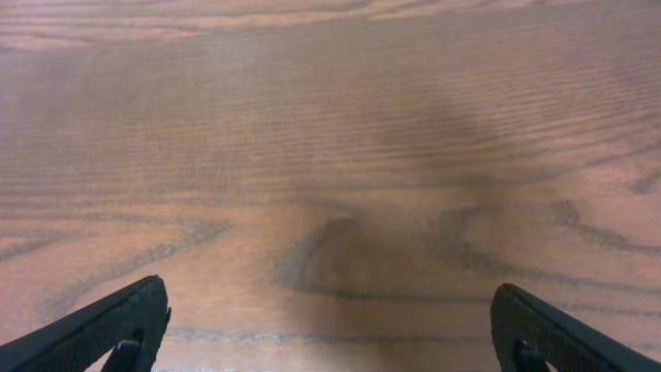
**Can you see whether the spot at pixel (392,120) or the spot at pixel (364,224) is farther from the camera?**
spot at pixel (392,120)

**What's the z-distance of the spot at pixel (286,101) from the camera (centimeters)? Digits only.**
25.2

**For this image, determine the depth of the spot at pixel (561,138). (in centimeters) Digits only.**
22.4

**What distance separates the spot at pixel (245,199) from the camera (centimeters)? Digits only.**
21.8

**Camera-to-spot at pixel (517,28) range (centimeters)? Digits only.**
27.0

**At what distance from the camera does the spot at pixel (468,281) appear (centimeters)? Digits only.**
18.8

